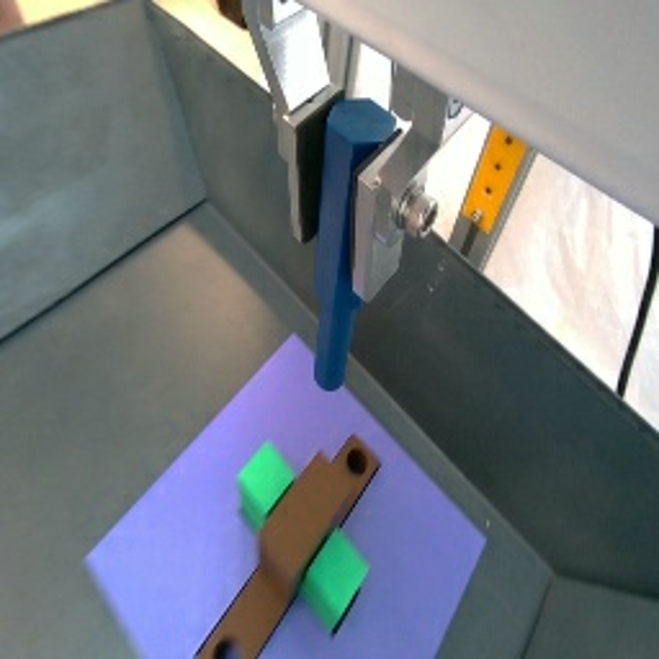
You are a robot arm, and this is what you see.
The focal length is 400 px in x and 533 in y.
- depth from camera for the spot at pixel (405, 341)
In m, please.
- roughly 0.427 meters
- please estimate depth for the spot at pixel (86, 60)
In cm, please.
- roughly 47.4 centimeters
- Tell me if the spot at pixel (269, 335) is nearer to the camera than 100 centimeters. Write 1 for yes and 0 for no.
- 1
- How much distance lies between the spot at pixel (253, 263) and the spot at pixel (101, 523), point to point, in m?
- roughly 0.278 meters
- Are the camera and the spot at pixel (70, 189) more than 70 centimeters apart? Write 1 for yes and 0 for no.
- 0
